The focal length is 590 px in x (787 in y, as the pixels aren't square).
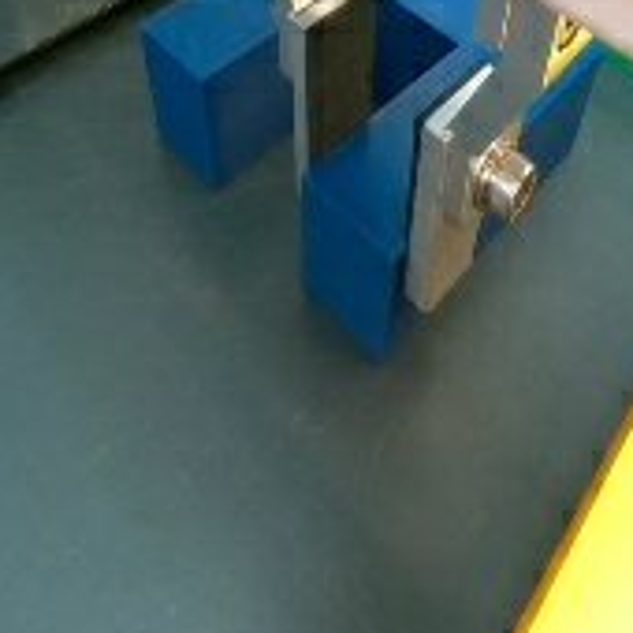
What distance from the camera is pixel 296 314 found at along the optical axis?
6.33 inches

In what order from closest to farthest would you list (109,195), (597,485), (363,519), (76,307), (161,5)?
(597,485) < (363,519) < (76,307) < (109,195) < (161,5)

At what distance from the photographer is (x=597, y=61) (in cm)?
19.3

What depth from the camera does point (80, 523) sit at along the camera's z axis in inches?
5.17

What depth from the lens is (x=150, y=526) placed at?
0.131m

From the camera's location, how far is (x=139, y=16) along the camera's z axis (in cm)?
23.1

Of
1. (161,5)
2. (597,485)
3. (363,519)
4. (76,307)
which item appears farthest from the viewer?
(161,5)

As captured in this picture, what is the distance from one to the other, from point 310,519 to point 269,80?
0.339ft

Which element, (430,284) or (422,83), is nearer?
(430,284)

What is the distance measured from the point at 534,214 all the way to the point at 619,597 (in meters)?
0.114

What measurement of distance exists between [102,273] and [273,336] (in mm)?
52

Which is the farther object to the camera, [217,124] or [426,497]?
[217,124]

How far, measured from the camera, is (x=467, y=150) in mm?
117

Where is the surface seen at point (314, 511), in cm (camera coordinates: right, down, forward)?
(0.0, 3.4, 13.3)

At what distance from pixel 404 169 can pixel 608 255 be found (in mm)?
69

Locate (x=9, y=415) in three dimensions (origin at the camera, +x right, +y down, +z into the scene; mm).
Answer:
(-75, 18, 144)

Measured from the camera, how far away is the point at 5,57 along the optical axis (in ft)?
0.660

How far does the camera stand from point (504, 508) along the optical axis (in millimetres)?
134

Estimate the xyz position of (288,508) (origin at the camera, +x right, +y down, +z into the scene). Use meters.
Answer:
(-0.006, 0.033, 0.134)

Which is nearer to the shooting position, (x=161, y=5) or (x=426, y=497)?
(x=426, y=497)

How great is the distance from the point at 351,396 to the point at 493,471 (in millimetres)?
37

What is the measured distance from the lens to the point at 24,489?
135mm

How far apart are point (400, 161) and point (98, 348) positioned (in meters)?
0.089
